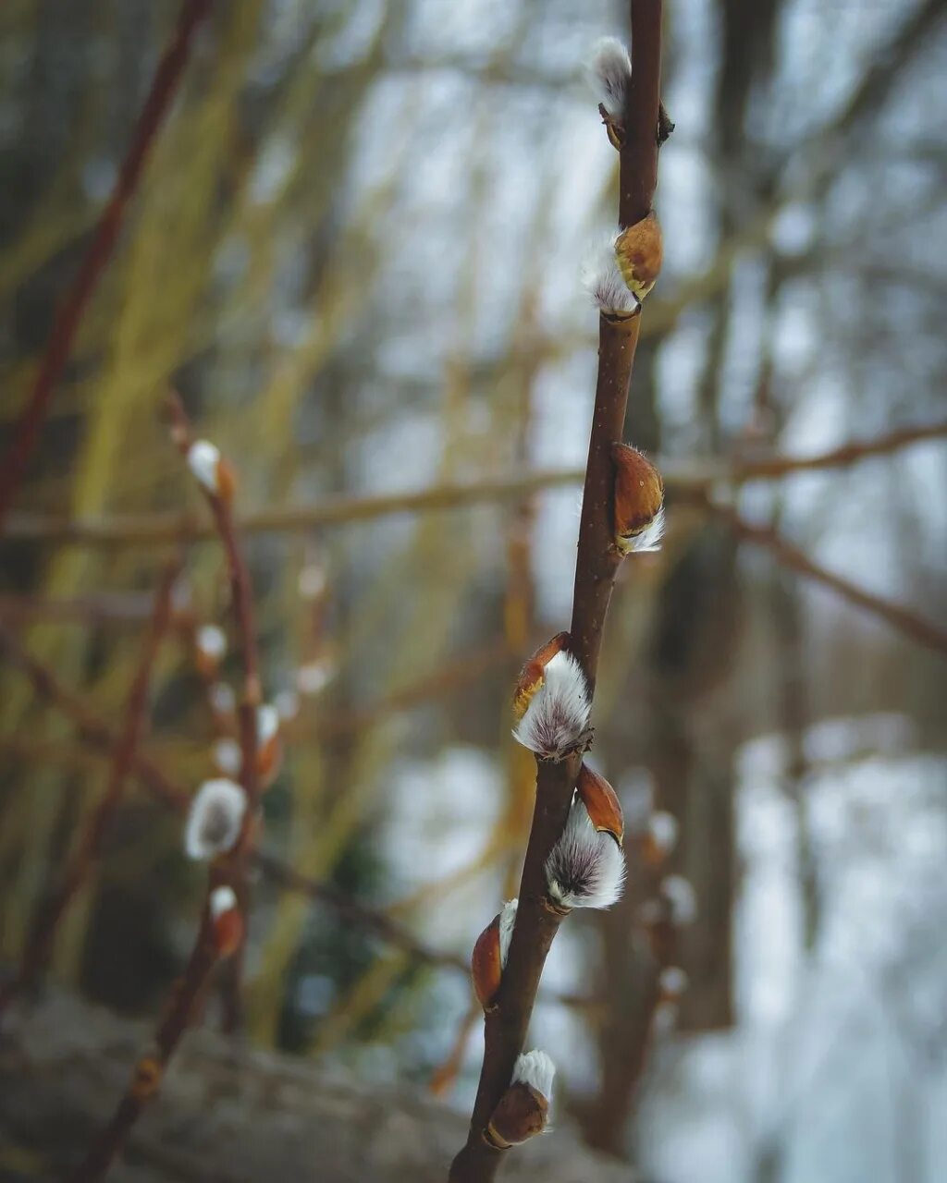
Q: Check the length of the white fuzzy catkin at (557, 710). Give it in m. Return JSON.
A: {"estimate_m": 0.01}
Q: How far is the white fuzzy catkin at (557, 710) from where the picture was taken? Give it in m. Return JSON.
A: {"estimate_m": 0.14}
Q: For this image, determine the depth of the brown bud scale at (634, 491). Give it in m. Return JSON.
A: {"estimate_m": 0.14}
